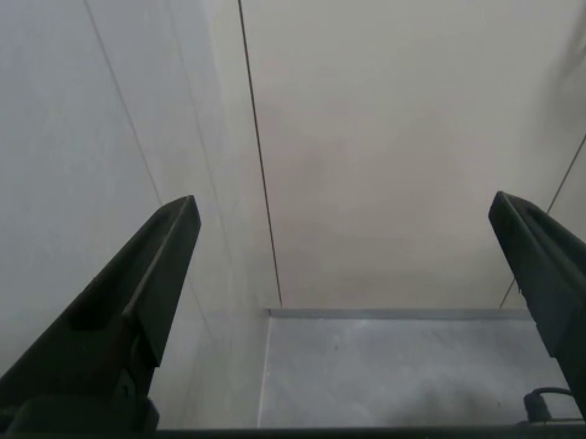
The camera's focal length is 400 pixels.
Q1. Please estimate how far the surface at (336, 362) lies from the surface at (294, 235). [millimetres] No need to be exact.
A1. 315 millimeters

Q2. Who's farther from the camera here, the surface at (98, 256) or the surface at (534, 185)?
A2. The surface at (534, 185)

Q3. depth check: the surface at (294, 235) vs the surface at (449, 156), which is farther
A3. The surface at (294, 235)

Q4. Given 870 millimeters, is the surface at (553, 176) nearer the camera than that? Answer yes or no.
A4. Yes

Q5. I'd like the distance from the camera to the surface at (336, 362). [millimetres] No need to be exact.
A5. 747 millimeters

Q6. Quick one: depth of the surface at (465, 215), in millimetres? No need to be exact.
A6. 526 millimeters

